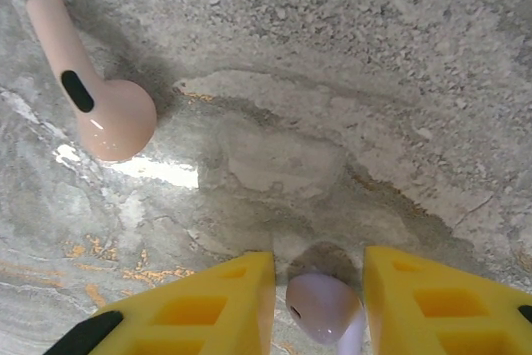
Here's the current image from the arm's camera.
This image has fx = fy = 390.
- If the robot collected items in top-down order as shown in the photo, which of the pale pink earbud at (x=99, y=94) or the lilac earbud at (x=322, y=306) would be collected earlier? Return JSON.
- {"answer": "the pale pink earbud"}
- If this photo were rotated 90 degrees clockwise, would the lilac earbud at (x=322, y=306) be below or above the pale pink earbud at (x=99, y=94)? Return JSON.
- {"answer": "below"}
- Suppose the wrist-camera picture is spun 180 degrees. Of the lilac earbud at (x=322, y=306) or the pale pink earbud at (x=99, y=94), which ends up closer to the image's top? Return JSON.
- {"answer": "the lilac earbud"}
- Suppose a gust pushed the lilac earbud at (x=322, y=306) rightward in the camera's view. Would that bring it nearer to the pale pink earbud at (x=99, y=94) side to side? Return JSON.
- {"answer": "no"}
